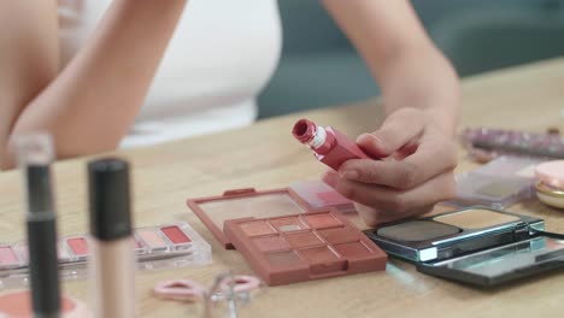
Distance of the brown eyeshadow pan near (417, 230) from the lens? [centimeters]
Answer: About 85.7 centimeters
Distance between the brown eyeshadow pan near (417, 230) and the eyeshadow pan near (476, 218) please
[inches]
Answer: About 1.7 inches
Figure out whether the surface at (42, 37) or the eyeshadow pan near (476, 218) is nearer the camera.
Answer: The eyeshadow pan near (476, 218)
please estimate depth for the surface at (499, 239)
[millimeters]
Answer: About 838 millimeters
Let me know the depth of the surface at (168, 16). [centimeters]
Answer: About 102.4 centimeters
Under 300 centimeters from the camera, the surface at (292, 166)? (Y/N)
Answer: Y
